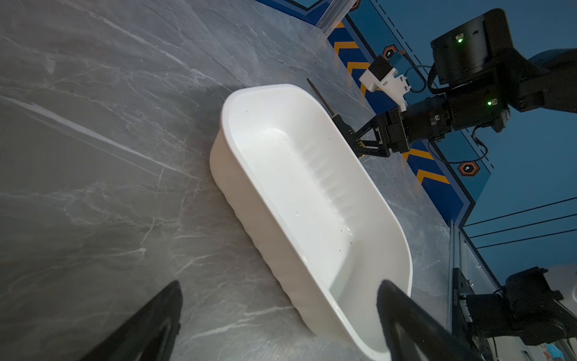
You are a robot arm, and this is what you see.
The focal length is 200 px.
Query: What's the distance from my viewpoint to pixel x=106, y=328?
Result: Roughly 12 centimetres from the viewpoint.
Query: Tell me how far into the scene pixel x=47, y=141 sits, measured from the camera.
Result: That's 14 centimetres.
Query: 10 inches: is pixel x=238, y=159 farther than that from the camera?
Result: No
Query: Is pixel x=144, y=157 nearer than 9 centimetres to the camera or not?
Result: No
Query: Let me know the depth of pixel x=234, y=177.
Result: About 16 centimetres.
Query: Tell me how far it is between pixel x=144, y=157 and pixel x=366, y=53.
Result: That's roughly 74 centimetres.
